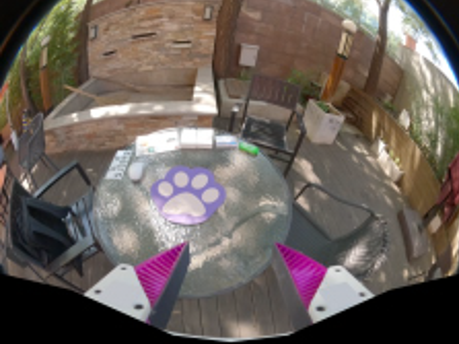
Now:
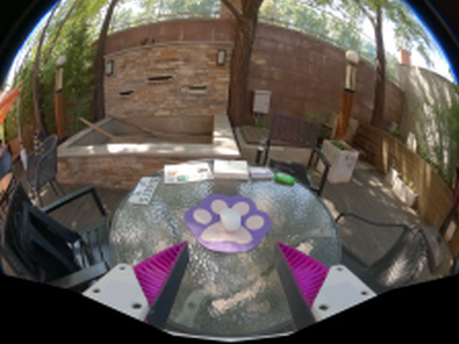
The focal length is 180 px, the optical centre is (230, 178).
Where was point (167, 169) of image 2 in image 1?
[139, 141]
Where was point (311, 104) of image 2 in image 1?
[302, 61]
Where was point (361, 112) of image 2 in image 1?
[354, 76]
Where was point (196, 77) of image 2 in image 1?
[181, 32]
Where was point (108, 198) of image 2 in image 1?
[93, 161]
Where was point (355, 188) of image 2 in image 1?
[337, 151]
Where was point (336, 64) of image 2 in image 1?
[332, 28]
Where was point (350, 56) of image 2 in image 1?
[348, 25]
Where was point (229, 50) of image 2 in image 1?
[217, 6]
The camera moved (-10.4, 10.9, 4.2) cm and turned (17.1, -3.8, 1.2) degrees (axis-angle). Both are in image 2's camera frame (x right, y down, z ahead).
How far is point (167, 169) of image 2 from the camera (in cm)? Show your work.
Same point in image 1: (139, 141)
Lens distortion: too large to triangulate
Estimated depth ≈ 79.7 cm
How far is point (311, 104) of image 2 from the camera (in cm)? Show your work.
Same point in image 1: (302, 61)
Lens distortion: too large to triangulate
Estimated depth ≈ 348.1 cm
